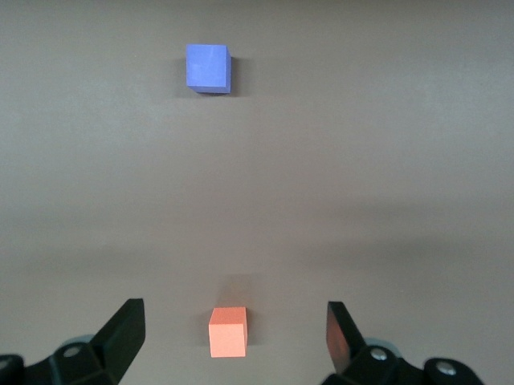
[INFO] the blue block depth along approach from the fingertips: 32.0 centimeters
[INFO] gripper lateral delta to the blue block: 6.2 centimeters to the left
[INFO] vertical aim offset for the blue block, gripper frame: 21.8 centimeters up
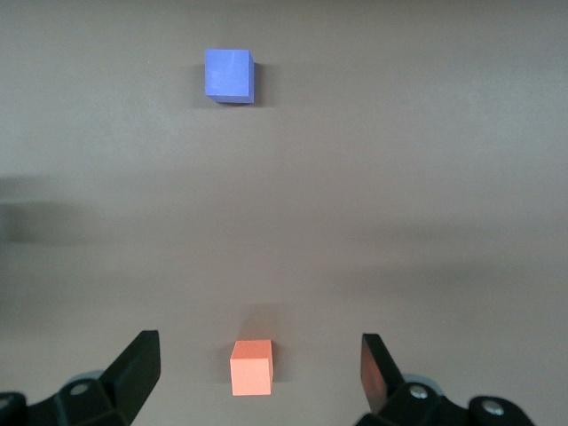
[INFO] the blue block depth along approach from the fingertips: 31.9 centimeters
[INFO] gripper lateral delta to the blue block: 6.2 centimeters to the left
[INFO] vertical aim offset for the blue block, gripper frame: 21.8 centimeters up
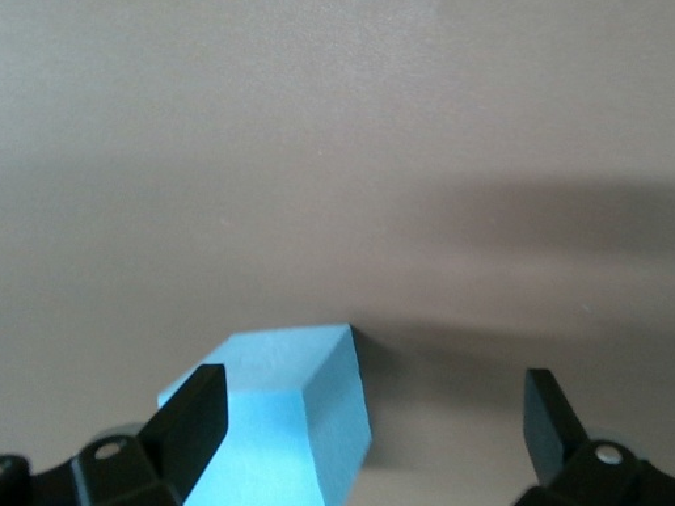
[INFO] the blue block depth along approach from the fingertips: 1.1 centimeters
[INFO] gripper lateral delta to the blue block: 3.1 centimeters to the left
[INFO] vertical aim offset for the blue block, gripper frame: 3.1 centimeters down
